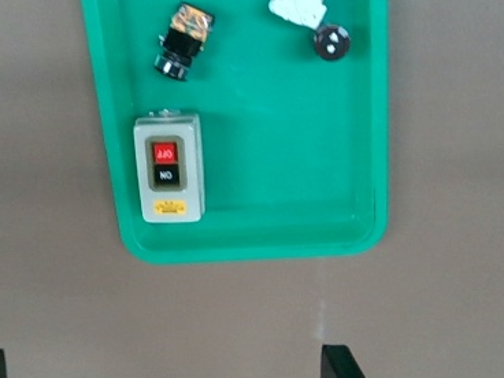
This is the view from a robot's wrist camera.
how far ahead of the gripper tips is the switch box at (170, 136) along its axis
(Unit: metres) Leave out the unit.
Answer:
0.316
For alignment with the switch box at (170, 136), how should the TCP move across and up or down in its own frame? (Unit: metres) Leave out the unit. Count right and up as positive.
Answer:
[-0.017, 0.053]
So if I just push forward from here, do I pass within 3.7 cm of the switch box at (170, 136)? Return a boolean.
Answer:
False
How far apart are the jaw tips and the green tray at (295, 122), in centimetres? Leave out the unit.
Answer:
37.4
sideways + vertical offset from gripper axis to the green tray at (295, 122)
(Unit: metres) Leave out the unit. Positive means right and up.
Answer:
[0.101, 0.064]
